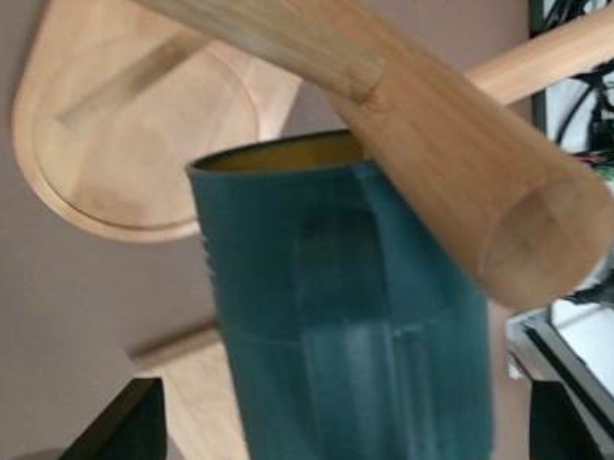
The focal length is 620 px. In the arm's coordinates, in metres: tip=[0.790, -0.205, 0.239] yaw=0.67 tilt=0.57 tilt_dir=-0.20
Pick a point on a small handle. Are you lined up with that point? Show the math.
Small handle: at (343, 307)
Where the gripper would land: (347, 416)
Gap right in the image: about -0.004 m
Gap up in the image: about 0.050 m
Image right, in the arm's axes = (cos(yaw), sin(yaw)) = (cos(0.67), sin(0.67)) = (0.784, 0.621)
Image up, in the arm's axes = (-sin(yaw), cos(yaw)) = (-0.621, 0.784)
Move = gap right * image right + gap up * image up = -0.004 * (0.784, 0.621) + 0.050 * (-0.621, 0.784) = (-0.034, 0.037) m
New position = tip + move = (0.790, -0.205) + (-0.034, 0.037) = (0.756, -0.168) m
Length of the move = sqrt((-0.034)^2 + 0.037^2) = 0.050 m
Lined up (within 0.02 m)? 0.050 >= 0.02, so no
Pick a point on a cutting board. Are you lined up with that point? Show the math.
Cutting board: at (128, 95)
Where the gripper would land: (347, 416)
Gap right in the image: about -0.038 m
Gap up in the image: about 0.053 m
Image right, in the arm's axes = (cos(yaw), sin(yaw)) = (cos(0.67), sin(0.67)) = (0.784, 0.621)
Image up, in the arm's axes = (-sin(yaw), cos(yaw)) = (-0.621, 0.784)
Move = gap right * image right + gap up * image up = -0.038 * (0.784, 0.621) + 0.053 * (-0.621, 0.784) = (-0.063, 0.018) m
New position = tip + move = (0.790, -0.205) + (-0.063, 0.018) = (0.727, -0.187) m
Length of the move = sqrt((-0.063)^2 + 0.018^2) = 0.066 m
Lined up (within 0.02 m)? 0.066 >= 0.02, so no
